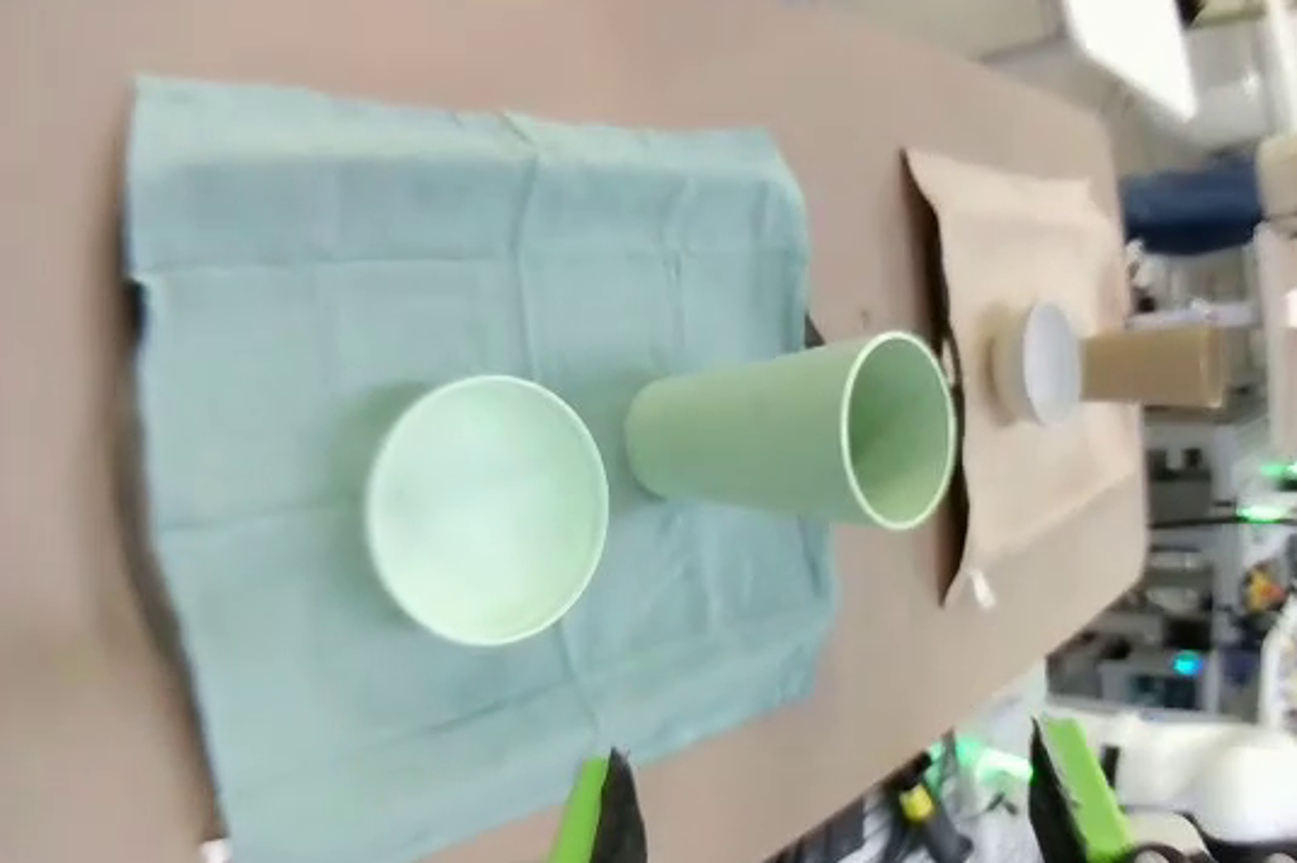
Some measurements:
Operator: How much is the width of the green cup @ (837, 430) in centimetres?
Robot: 7.2 cm
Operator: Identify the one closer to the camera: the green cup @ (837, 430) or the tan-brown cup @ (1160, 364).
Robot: the green cup
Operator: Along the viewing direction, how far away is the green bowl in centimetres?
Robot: 40.0 cm
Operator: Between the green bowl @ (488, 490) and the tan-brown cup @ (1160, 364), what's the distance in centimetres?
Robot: 62.9 cm
